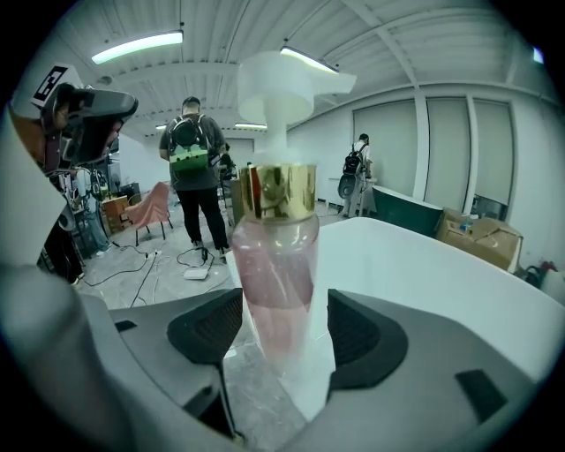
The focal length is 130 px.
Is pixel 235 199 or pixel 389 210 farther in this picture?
pixel 389 210

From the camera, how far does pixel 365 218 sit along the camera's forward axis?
26.91 inches

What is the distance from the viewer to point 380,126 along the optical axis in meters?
2.179

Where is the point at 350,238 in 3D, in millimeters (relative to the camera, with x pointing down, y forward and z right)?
(68, 616, 337)

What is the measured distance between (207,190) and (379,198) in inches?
104.80

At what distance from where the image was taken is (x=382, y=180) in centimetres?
250.4

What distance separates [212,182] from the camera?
1160 mm

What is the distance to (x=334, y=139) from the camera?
3.322m

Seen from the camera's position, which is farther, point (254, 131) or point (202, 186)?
point (254, 131)

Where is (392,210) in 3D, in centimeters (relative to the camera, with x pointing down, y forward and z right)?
(-25.0, 191.5, 188.8)

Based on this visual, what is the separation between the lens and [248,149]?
4.814 m

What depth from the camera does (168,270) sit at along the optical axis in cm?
112.2

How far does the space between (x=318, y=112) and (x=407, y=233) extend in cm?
456.7

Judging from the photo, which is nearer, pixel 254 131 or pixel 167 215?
pixel 167 215

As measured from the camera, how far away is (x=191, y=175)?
1.031m

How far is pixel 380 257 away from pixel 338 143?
3.767 metres

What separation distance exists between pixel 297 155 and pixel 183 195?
15.138 ft
